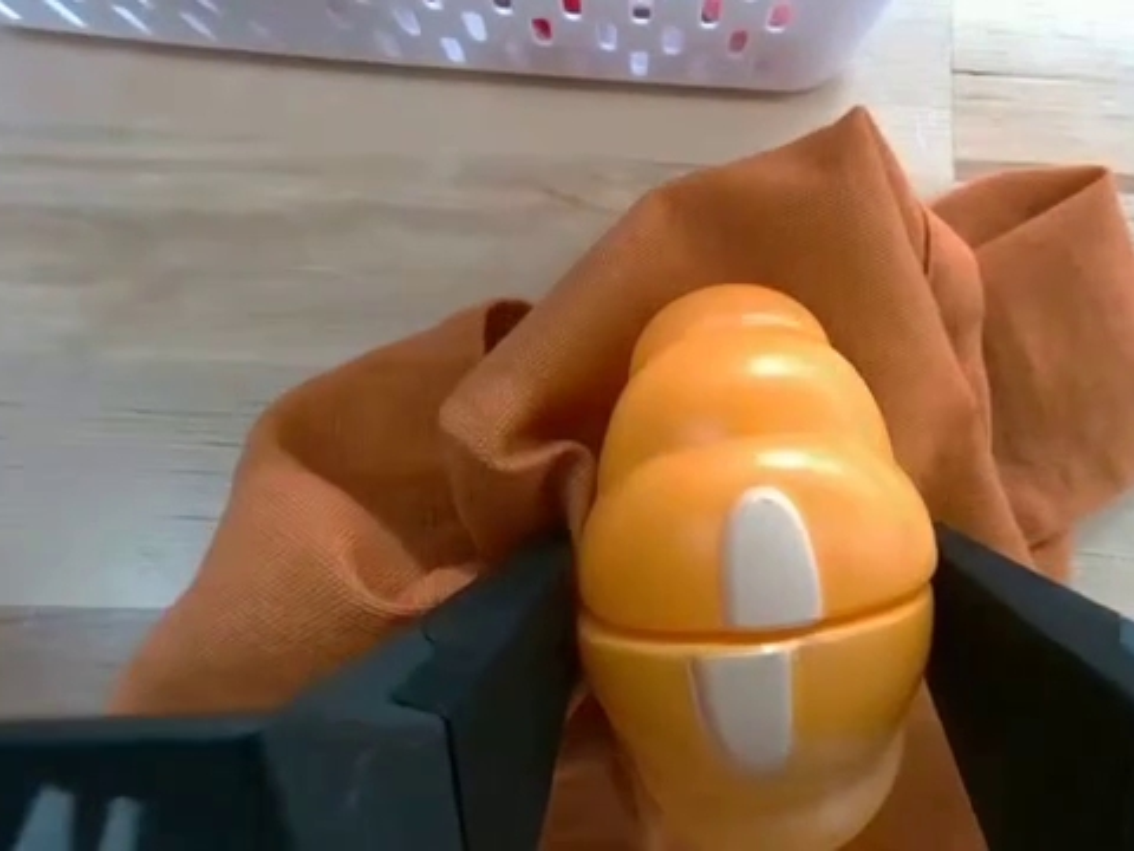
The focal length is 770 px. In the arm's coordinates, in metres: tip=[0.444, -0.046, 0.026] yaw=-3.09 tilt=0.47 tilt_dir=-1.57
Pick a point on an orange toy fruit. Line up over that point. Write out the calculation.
Orange toy fruit: pixel (754, 568)
Going straight down, the gripper lands at: (757, 555)
Offset right in the image ≈ -0.004 m
Offset up in the image ≈ 0.001 m
Image right, in the arm's axes = (cos(yaw), sin(yaw)) = (cos(-3.09), sin(-3.09)) = (-0.999, -0.052)
Image up, in the arm's axes = (-sin(yaw), cos(yaw)) = (0.052, -0.999)
Move = offset right * image right + offset up * image up = -0.004 * (-0.999, -0.052) + 0.001 * (0.052, -0.999) = (0.004, -0.001) m
Target = tip + move = (0.444, -0.046) + (0.004, -0.001) = (0.448, -0.047) m
Distance to move = sqrt(0.004^2 + (-0.001)^2) = 0.004 m
Already lined up (within 0.02 m)? 0.004 < 0.02, so yes
